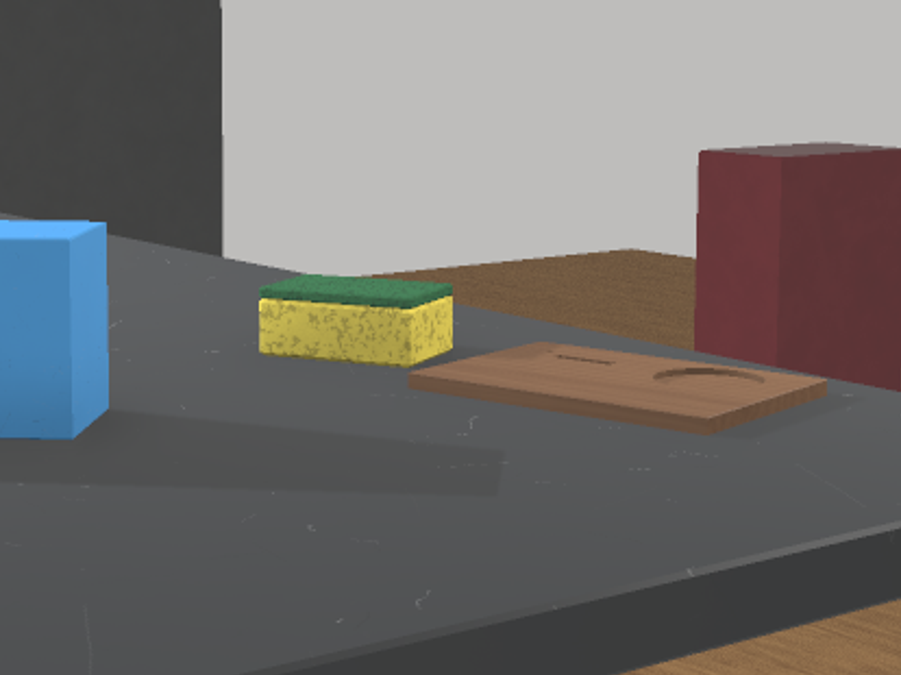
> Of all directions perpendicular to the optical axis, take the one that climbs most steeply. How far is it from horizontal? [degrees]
80
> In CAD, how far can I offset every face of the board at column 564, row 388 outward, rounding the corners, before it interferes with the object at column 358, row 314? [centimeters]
3
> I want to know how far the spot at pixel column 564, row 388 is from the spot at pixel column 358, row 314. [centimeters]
14
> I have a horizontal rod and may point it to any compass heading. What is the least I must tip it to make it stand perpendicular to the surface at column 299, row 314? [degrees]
3
